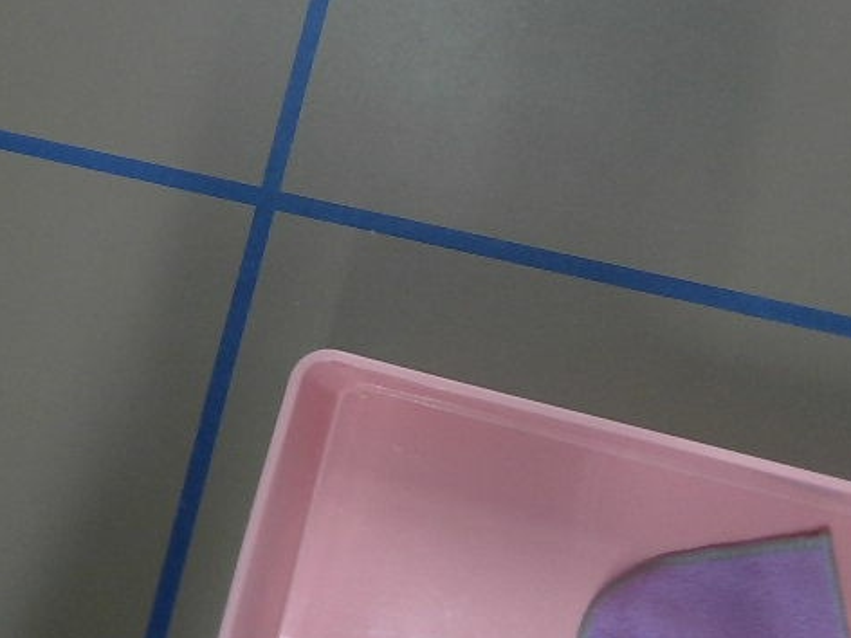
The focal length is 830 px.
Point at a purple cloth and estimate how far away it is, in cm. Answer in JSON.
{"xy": [714, 631], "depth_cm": 36.3}
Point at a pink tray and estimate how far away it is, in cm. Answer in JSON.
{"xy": [442, 523], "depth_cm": 39.4}
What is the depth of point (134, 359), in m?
0.418
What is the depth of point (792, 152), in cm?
41.0
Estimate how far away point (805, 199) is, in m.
0.407
